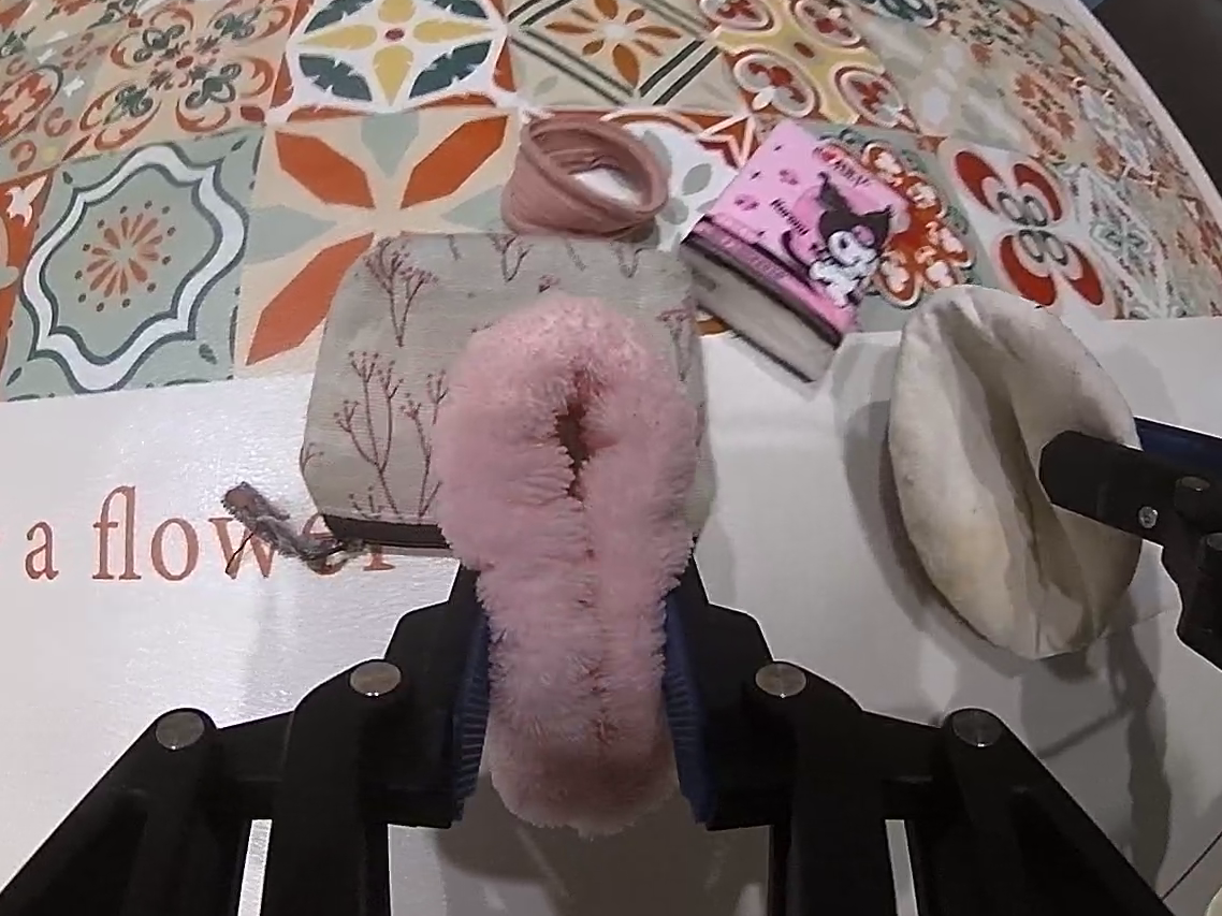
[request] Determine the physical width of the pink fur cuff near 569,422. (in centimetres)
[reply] 3.3
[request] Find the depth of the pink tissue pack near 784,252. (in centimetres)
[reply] 17.0
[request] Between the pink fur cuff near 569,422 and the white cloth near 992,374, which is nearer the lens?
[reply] pink fur cuff
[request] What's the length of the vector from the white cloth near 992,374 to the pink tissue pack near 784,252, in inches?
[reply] 2.5
